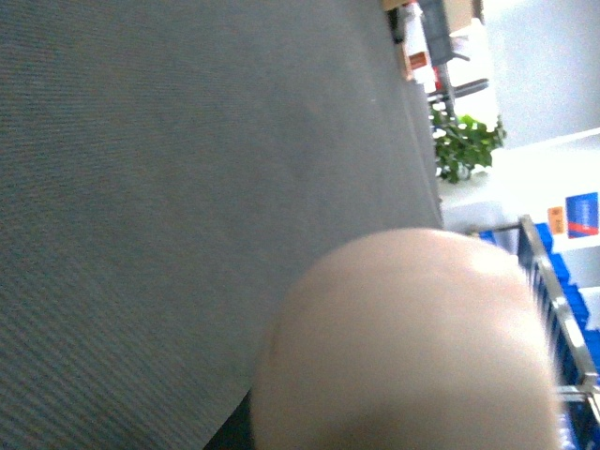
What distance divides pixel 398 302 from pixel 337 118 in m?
0.42

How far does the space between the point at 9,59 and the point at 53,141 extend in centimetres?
2.7

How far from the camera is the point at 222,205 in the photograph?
209 mm

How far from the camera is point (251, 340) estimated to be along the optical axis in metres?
0.20

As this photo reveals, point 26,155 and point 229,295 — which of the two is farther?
point 229,295

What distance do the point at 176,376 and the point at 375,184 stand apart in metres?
0.45

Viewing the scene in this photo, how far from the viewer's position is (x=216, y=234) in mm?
197

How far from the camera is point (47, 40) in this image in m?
0.13

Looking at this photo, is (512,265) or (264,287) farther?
(264,287)

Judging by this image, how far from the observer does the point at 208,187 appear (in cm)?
20.1

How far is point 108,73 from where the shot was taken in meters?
0.15

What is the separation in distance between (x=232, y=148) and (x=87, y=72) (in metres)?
0.10

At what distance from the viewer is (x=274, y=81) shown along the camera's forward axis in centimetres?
31.4

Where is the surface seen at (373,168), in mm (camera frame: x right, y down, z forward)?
(95, -97, 566)

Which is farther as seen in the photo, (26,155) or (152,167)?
(152,167)

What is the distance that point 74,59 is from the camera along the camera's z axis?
0.14m

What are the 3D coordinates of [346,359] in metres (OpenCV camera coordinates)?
(0.006, 0.022, 0.066)
